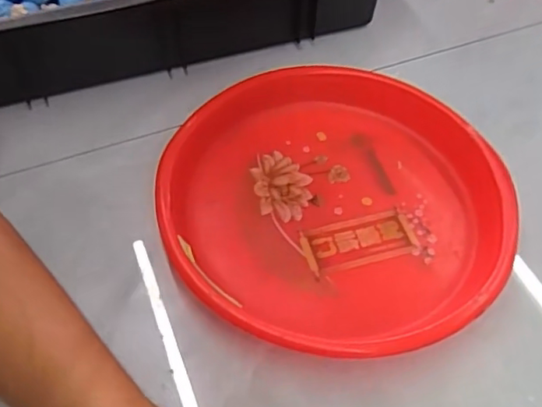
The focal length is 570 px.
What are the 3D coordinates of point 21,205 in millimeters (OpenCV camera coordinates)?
(-196, 1, 444)

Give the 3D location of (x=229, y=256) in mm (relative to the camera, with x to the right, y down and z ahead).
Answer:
(-32, 39, 429)

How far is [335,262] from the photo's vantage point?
1.382ft

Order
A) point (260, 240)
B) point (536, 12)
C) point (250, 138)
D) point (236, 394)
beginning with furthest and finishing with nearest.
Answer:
point (536, 12)
point (250, 138)
point (260, 240)
point (236, 394)

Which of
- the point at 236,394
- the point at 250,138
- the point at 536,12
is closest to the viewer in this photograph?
the point at 236,394

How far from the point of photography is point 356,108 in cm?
50.0

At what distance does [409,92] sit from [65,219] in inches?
11.69

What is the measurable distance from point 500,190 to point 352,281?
127 mm

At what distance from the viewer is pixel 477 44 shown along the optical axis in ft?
1.874

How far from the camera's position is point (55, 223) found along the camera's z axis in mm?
440

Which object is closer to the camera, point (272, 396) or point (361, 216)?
point (272, 396)

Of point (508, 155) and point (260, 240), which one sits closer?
point (260, 240)

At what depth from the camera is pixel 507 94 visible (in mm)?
526

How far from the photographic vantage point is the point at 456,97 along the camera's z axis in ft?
1.731

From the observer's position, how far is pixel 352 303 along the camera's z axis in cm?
40.7

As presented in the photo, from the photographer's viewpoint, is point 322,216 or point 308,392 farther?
point 322,216

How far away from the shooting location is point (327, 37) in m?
0.569

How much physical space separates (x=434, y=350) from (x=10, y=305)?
0.267m

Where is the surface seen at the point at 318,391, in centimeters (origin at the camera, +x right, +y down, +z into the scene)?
(3.0, 12.0, 37.4)

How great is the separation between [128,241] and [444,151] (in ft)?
0.840

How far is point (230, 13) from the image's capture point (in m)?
0.497

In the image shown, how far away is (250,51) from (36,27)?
200 mm

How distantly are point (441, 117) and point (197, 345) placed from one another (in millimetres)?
260
